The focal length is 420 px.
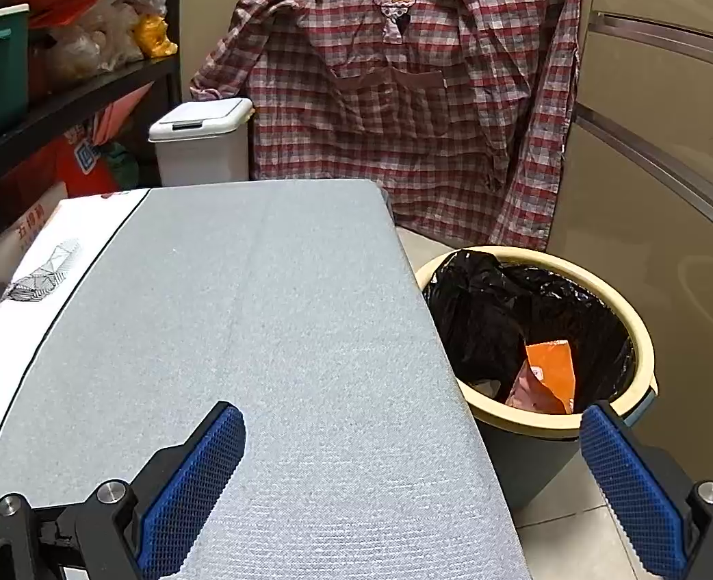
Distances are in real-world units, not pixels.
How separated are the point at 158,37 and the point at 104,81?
28.5 cm

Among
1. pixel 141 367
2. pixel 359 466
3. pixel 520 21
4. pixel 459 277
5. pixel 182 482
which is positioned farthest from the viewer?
pixel 520 21

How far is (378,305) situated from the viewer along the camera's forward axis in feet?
1.249

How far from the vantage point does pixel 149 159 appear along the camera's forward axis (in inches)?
38.31

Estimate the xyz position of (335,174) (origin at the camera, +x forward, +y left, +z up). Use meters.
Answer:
(1.084, 0.059, 0.301)

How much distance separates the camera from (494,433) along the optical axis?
1.188 ft

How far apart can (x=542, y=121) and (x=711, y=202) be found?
40.1cm

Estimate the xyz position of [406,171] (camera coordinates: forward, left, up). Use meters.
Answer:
(1.017, -0.119, 0.295)

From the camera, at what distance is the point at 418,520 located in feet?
0.730

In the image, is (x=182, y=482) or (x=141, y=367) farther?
(x=141, y=367)

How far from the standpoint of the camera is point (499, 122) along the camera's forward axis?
0.713 m

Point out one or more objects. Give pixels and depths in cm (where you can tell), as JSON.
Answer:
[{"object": "grey cloth-covered table", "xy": [277, 387], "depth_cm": 30.4}, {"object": "bin", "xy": [551, 442]}]

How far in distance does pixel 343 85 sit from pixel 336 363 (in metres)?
0.789

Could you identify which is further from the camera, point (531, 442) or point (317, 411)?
point (531, 442)

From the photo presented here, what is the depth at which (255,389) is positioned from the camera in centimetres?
30.1

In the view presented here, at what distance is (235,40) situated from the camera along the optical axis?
0.816m

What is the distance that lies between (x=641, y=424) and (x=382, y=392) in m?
0.428

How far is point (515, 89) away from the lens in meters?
0.677
